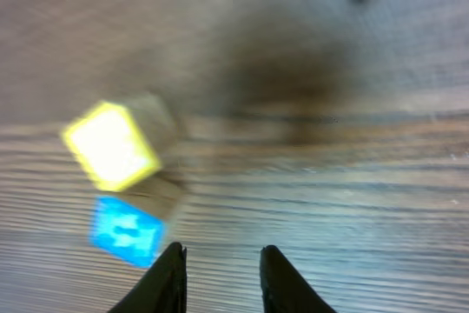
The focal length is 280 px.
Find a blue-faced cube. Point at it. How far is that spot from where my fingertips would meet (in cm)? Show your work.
Where the fingertips would meet: at (229, 258), depth ≈ 9.5 cm
Blue-faced cube: at (127, 230), depth ≈ 12.8 cm
Forward = object depth - fingertip depth = 12.8 - 9.5 = 3.3 cm
Right of the fingertips ≈ -4.7 cm
Down from the fingertips ≈ 0.0 cm
Distance = √(forward² + right² + down²) = √(3.3² + (-4.7)² + 0.0²) = 5.7 cm
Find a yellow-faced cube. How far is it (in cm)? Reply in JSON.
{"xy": [104, 138], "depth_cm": 11.5}
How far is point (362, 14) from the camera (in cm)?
10.4
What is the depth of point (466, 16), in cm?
9.6
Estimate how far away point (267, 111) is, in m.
0.12
